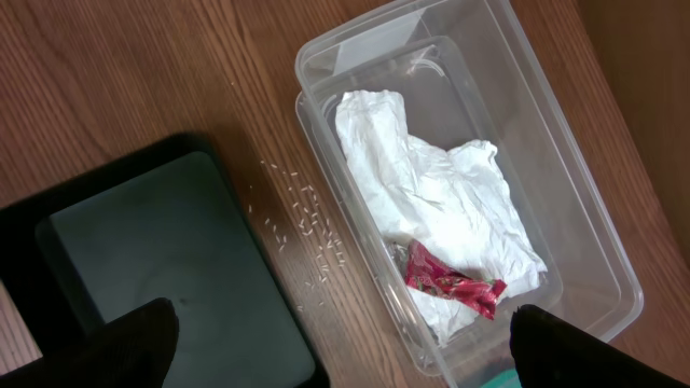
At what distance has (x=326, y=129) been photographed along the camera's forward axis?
0.260 metres

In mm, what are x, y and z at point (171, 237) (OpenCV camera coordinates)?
(-164, 40, 329)

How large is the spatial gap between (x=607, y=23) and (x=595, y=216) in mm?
261

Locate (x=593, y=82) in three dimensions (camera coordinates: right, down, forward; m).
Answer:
(0.297, -0.135, 0.416)

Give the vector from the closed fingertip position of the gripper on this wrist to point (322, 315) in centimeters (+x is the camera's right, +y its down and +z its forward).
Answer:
(-2.2, 8.7, 25.6)

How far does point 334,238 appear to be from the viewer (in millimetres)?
356

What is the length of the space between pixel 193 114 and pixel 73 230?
15.0 centimetres

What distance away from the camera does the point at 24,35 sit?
317mm

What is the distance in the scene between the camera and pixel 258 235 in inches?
13.52

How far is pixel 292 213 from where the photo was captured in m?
0.350

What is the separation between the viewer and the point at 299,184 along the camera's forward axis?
0.352m

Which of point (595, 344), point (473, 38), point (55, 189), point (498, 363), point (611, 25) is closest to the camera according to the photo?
point (595, 344)

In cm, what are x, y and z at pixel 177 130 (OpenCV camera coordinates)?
(-16.2, -6.2, 33.5)

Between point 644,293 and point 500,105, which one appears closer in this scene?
point 500,105

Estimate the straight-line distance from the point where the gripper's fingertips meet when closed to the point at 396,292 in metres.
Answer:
0.222

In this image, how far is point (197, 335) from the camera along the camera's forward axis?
32.9cm

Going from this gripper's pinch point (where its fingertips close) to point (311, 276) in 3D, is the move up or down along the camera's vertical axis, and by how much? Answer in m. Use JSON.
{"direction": "down", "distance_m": 0.048}

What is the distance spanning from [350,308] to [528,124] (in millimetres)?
248

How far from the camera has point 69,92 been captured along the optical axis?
1.053ft

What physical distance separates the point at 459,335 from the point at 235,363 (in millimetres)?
228

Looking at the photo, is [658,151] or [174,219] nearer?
[174,219]

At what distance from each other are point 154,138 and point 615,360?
36.4 centimetres

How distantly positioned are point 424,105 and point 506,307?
236 mm

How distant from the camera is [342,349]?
0.353 meters

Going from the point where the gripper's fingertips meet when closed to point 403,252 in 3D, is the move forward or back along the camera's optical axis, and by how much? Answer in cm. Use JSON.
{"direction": "forward", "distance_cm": 22.3}

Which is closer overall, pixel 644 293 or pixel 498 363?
pixel 498 363

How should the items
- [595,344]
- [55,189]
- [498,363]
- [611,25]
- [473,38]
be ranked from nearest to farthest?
[595,344], [55,189], [473,38], [498,363], [611,25]
